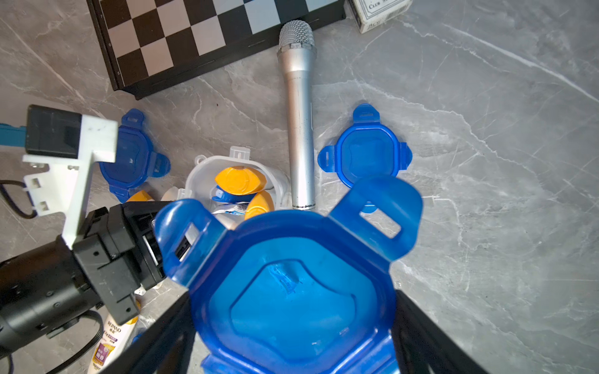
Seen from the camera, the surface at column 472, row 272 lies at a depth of 28.4 cm.
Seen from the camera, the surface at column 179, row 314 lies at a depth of 7.4 cm.
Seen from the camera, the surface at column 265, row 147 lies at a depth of 29.8 cm.
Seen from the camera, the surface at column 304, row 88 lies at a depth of 25.4 cm.
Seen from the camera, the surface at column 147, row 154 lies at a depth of 29.8 cm.
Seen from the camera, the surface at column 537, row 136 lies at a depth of 27.0 cm.
